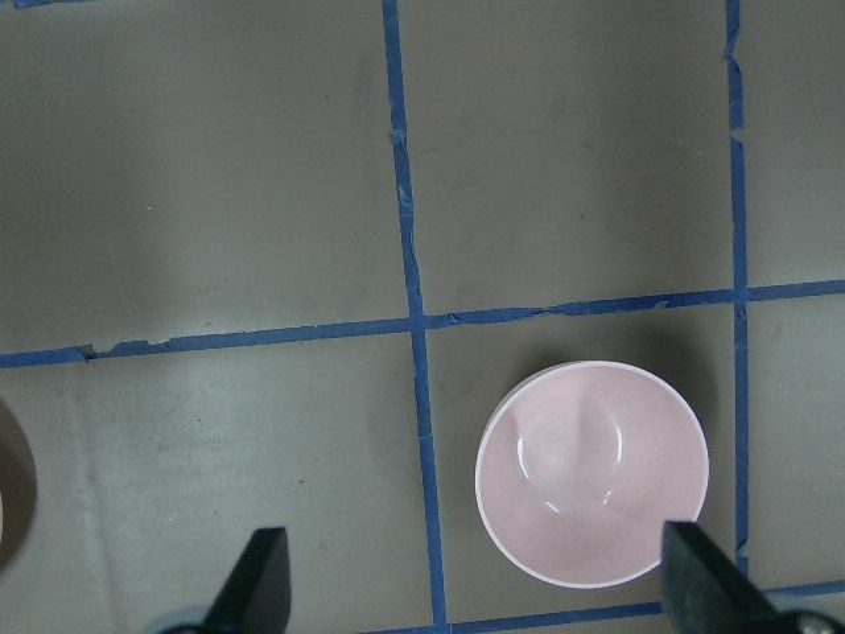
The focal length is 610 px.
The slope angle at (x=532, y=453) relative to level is 5°.
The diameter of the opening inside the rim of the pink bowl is 14.2 cm.
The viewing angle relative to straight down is 8°.
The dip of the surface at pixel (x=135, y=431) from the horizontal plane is 0°.
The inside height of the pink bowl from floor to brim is 6.4 cm.
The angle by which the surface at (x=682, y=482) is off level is 68°.
